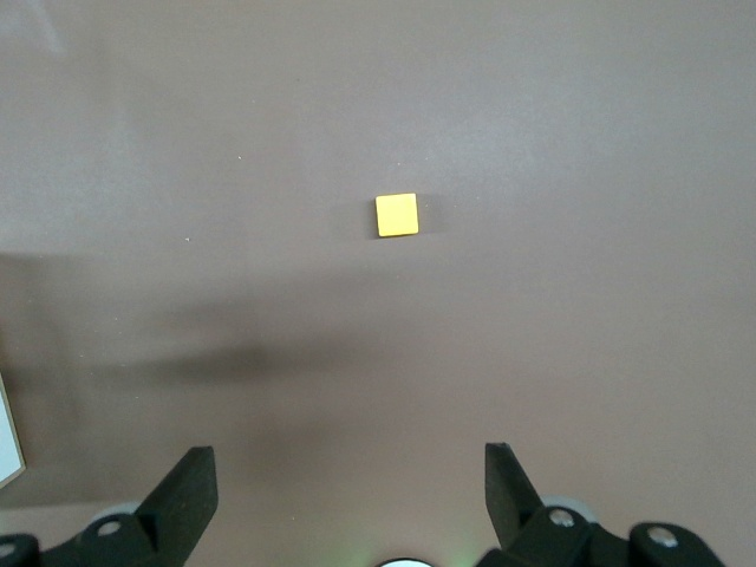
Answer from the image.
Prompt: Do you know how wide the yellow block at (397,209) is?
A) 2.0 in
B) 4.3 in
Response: A

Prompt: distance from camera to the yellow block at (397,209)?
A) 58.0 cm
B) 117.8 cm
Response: A

